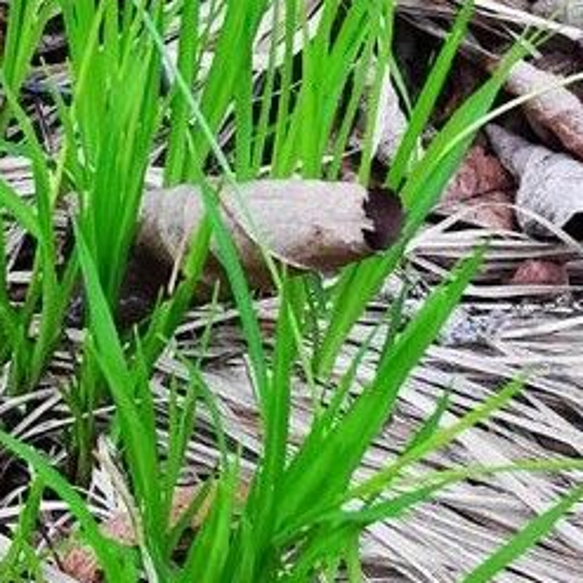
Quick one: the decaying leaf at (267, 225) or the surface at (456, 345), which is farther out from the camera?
the surface at (456, 345)

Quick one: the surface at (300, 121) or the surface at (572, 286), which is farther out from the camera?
the surface at (572, 286)

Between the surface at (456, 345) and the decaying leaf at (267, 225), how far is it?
about 105 mm

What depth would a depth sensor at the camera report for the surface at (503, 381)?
about 600 mm

